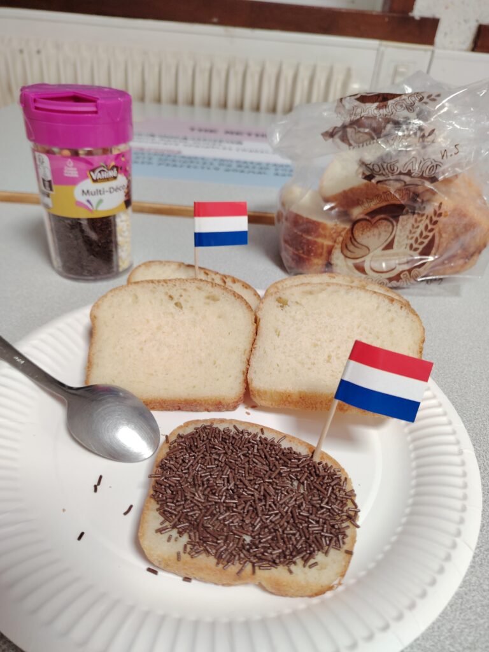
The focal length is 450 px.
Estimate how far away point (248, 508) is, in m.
0.176
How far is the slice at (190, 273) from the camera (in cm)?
27.6
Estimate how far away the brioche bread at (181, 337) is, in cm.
24.2
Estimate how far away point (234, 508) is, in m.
0.176
